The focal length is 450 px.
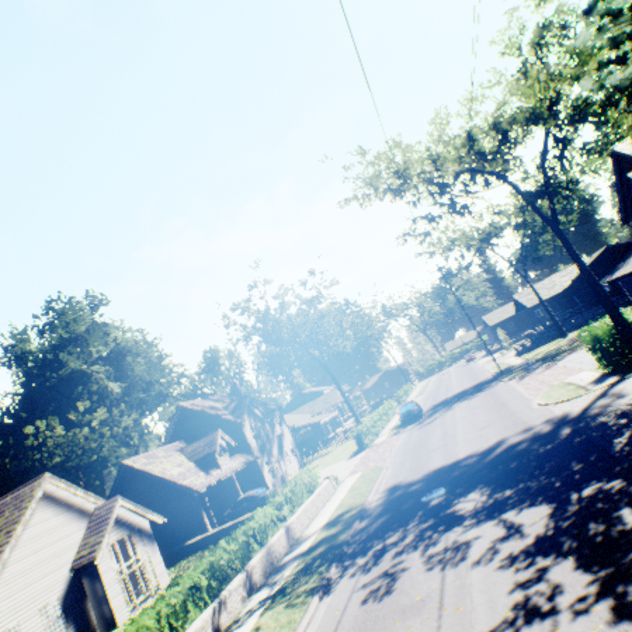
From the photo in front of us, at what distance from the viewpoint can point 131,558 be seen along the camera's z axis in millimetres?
25437

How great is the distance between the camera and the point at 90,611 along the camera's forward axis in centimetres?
2063

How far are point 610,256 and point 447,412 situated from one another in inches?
1295

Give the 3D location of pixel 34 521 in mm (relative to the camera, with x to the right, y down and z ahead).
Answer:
(-13144, 9570, 20231)

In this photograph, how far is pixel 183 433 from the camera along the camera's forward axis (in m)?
44.1

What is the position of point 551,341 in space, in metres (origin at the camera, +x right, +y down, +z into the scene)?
(25.99, 2.92, 52.15)

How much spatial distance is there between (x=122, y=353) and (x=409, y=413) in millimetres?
49900

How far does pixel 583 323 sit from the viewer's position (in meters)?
50.7

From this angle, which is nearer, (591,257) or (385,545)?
(385,545)

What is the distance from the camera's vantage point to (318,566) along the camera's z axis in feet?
49.9

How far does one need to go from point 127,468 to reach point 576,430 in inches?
1200

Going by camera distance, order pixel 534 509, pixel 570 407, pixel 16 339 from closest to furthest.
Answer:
pixel 534 509 → pixel 570 407 → pixel 16 339

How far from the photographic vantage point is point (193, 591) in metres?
15.1

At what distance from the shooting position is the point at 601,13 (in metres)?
5.56

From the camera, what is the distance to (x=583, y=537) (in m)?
9.64

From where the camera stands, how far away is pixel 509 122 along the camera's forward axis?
2326cm

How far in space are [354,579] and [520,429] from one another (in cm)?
1122

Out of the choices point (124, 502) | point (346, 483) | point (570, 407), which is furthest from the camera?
point (346, 483)

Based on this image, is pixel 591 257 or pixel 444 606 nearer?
pixel 444 606

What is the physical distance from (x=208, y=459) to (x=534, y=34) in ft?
114

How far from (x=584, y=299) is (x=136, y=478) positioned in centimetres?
5202

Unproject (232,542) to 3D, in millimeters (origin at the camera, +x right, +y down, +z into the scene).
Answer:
(-3409, 9041, 17898)
